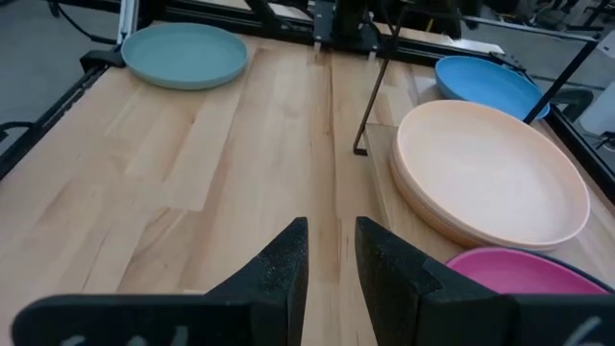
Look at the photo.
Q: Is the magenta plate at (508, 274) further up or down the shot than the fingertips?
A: The magenta plate at (508, 274) is further down in the shot.
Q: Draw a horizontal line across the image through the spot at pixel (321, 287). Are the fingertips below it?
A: No.
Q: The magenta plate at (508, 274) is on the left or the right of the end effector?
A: I'd say right.
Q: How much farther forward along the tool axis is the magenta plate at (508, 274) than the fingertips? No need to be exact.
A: Still 10 centimetres.
